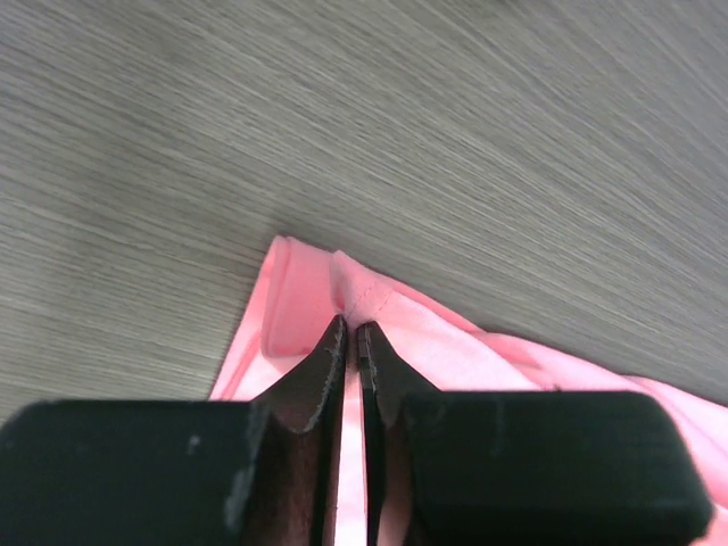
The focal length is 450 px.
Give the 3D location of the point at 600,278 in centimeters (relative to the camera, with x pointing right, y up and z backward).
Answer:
(14.9, -0.2, -28.1)

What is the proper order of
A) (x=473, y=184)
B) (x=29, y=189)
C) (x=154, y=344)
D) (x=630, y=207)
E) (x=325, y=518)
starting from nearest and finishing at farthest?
(x=325, y=518) < (x=29, y=189) < (x=154, y=344) < (x=473, y=184) < (x=630, y=207)

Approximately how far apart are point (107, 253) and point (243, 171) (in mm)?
63

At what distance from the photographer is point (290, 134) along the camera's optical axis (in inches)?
7.64

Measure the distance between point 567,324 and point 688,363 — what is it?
0.13 meters

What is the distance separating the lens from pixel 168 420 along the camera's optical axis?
3.3cm

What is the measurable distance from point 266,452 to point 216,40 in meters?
0.18

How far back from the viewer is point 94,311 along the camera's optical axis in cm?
17.6

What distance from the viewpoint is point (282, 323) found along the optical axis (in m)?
0.20

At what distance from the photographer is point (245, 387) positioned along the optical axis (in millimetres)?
199

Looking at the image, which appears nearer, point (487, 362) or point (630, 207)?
point (487, 362)

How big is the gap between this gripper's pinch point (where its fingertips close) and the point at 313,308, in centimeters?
5.4

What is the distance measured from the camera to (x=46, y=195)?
0.16 metres

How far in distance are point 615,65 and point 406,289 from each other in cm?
18.5

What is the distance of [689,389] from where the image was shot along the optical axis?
0.34 meters

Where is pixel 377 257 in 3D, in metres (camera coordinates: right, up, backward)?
(0.006, 0.009, -0.219)

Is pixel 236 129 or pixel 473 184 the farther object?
pixel 473 184

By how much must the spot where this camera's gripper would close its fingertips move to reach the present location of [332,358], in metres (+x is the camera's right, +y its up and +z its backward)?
(-0.004, -0.002, 0.042)

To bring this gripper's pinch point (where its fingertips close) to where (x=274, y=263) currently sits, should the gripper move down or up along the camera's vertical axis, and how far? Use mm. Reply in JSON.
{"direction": "up", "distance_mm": 23}

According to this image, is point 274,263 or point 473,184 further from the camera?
point 473,184

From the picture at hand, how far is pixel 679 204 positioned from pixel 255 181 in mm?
283

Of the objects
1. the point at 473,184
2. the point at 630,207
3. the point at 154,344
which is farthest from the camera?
the point at 630,207

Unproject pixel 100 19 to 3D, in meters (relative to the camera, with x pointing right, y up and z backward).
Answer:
(-0.097, 0.093, -0.161)

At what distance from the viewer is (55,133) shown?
0.16m

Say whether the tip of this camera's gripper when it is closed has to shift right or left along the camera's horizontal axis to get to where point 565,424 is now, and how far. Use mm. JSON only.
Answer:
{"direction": "right", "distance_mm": 18}

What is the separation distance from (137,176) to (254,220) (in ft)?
0.16

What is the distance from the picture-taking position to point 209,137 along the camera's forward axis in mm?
182
